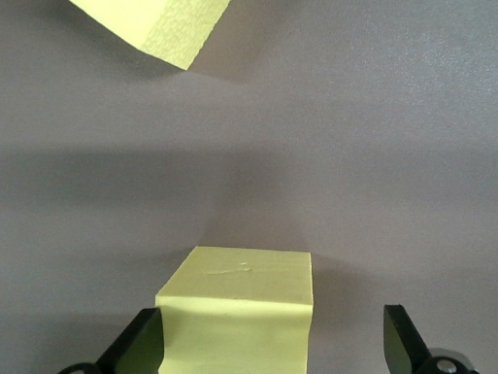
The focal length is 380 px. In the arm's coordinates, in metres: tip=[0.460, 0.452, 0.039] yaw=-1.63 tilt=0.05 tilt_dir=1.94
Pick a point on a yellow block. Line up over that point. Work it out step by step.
Yellow block: pixel (236, 306)
Going straight down, the gripper lands at: (273, 313)
Gap right in the image ~ -0.012 m
Gap up in the image ~ 0.013 m
Image right, in the arm's axes = (cos(yaw), sin(yaw)) = (cos(-1.63), sin(-1.63)) = (-0.059, -0.998)
Image up, in the arm's axes = (-sin(yaw), cos(yaw)) = (0.998, -0.059)
Move = gap right * image right + gap up * image up = -0.012 * (-0.059, -0.998) + 0.013 * (0.998, -0.059) = (0.014, 0.011) m
New position = tip + move = (0.460, 0.452) + (0.014, 0.011) = (0.474, 0.463) m
Distance to move = sqrt(0.014**2 + 0.011**2) = 0.018 m
Already lined up (within 0.02 m)? 0.018 < 0.02, so yes
